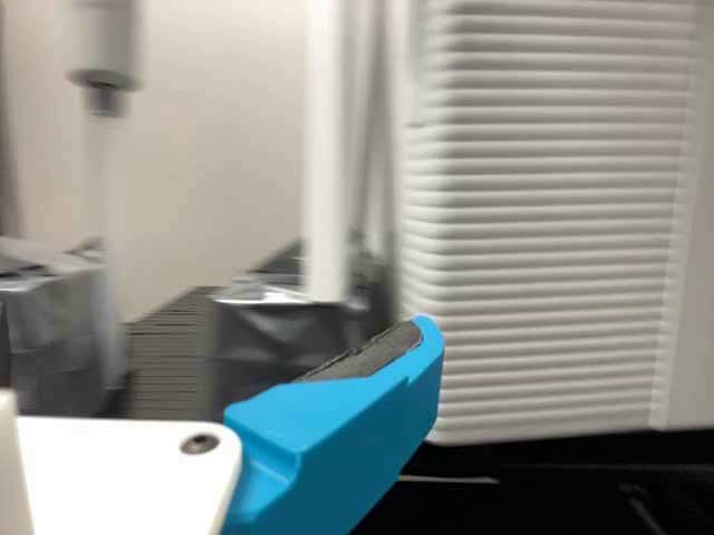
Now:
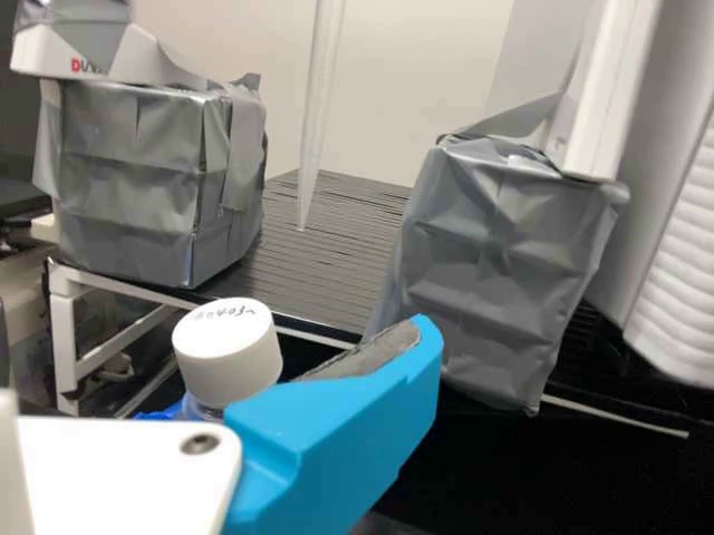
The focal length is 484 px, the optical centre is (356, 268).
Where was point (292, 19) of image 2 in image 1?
[154, 163]
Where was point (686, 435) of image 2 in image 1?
[491, 480]
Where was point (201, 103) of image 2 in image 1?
[18, 293]
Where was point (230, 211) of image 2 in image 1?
[70, 372]
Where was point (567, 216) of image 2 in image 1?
[323, 331]
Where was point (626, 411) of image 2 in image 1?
[439, 471]
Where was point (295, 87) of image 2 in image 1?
[168, 220]
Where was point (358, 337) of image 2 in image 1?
hidden
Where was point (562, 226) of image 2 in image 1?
[323, 339]
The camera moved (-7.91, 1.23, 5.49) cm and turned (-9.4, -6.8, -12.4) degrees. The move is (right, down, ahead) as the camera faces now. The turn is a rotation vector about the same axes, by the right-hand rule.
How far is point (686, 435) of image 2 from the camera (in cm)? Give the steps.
Same point in image 1: (491, 480)
Lens distortion: small
With the camera's turn undone = (491, 480) rotated by (9.4, 6.8, 12.4) degrees = (505, 426)
Disparity in x = 505 − 686 = -181 px
Pixels from centre = 505 − 356 = 149 px
Depth = (focal length × move right − pixels from centre × move ahead) ÷ disparity = (484 × (-7.91) − 149 × 5.49) ÷ (-181) = (-3828.44 − 818.01) ÷ (-181) = -4646.45 ÷ (-181) = 25.7 cm
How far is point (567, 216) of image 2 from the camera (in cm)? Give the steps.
Same point in image 1: (323, 331)
Lens distortion: small
With the camera's turn undone = (323, 331) rotated by (9.4, 6.8, 12.4) degrees = (376, 249)
Disparity in x = 376 − 567 = -191 px
Pixels from centre = 376 − 356 = 20 px
Depth = (focal length × move right − pixels from centre × move ahead) ÷ disparity = (484 × (-7.91) − 20 × 5.49) ÷ (-191) = (-3828.44 − 109.8) ÷ (-191) = -3938.24 ÷ (-191) = 20.6 cm
